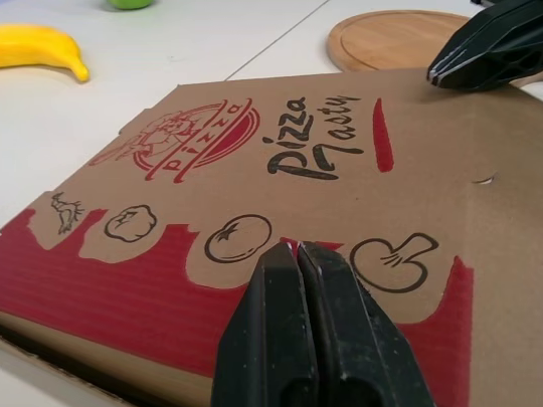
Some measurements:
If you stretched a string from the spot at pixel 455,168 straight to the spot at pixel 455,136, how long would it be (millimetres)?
Around 23 millimetres
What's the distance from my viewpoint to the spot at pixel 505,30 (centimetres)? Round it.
Around 17 centimetres
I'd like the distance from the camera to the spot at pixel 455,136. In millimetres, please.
Around 155 millimetres
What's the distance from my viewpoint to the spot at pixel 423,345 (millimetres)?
Around 88 millimetres
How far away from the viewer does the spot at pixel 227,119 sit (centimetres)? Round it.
Around 21 centimetres
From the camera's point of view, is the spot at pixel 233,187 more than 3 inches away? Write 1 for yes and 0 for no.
1
